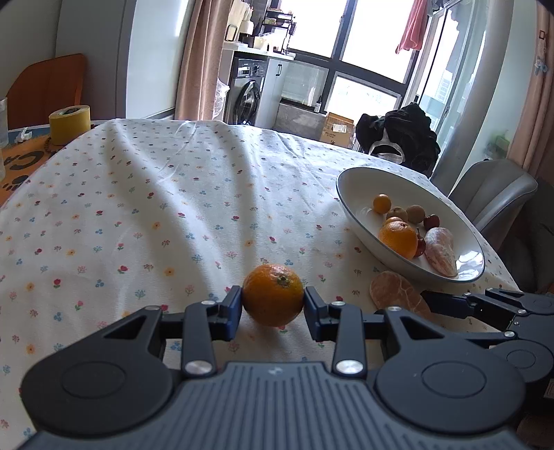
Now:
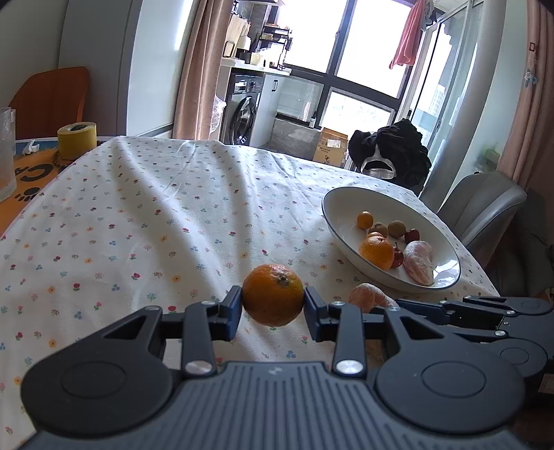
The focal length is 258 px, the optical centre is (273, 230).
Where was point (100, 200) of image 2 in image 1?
[89, 185]
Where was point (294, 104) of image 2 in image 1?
[298, 89]
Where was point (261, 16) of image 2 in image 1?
[264, 1]
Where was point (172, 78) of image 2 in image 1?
[173, 62]
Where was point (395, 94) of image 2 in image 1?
[402, 79]
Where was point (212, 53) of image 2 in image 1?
[213, 37]
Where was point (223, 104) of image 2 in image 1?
[227, 88]
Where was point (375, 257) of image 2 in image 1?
[398, 245]
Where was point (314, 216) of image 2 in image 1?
[326, 198]
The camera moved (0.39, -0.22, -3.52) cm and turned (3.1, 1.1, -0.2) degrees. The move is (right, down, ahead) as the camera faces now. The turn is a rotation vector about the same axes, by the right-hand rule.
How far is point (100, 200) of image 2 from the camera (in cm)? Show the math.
In image 1: (89, 185)
Lens distortion: too large to triangulate
Depth ≈ 26.5 cm
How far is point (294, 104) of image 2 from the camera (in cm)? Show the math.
In image 1: (298, 89)
Lens distortion: too large to triangulate
Depth ≈ 266.3 cm
